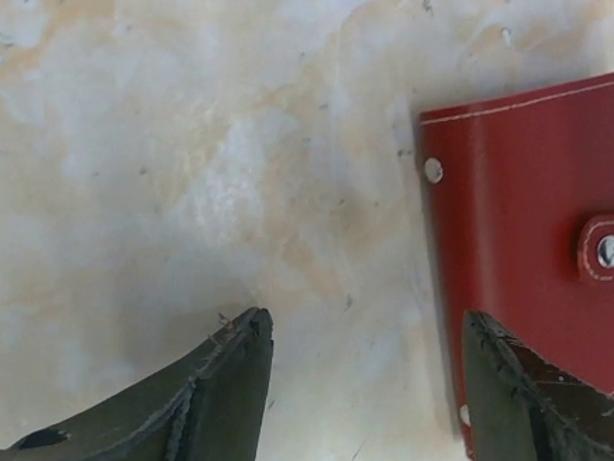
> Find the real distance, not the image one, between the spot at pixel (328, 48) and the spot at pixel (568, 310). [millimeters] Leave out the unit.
104
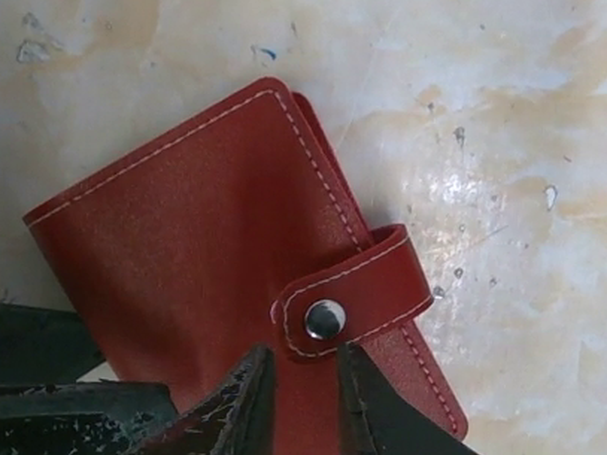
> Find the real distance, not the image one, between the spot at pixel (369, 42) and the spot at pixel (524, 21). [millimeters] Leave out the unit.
40
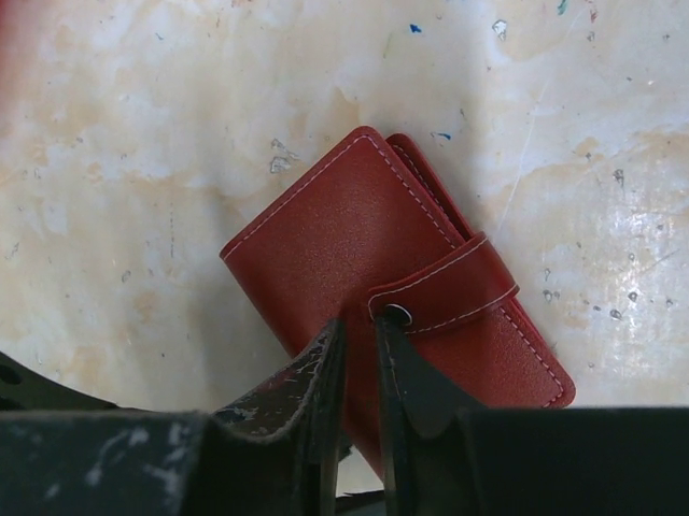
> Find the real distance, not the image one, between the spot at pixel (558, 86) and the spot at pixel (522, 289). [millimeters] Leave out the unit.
63
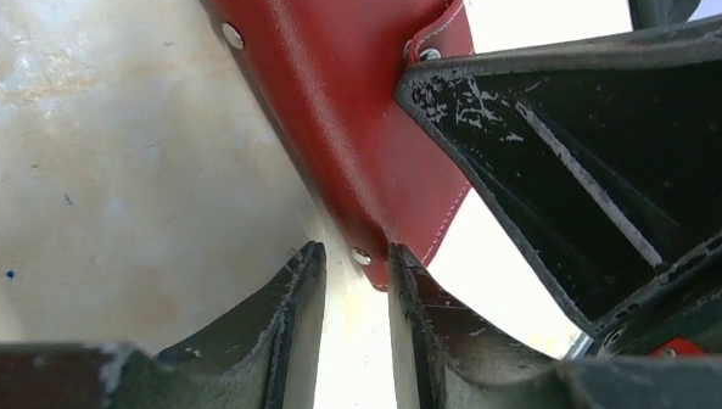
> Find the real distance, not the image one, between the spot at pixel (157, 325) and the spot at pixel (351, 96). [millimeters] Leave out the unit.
72
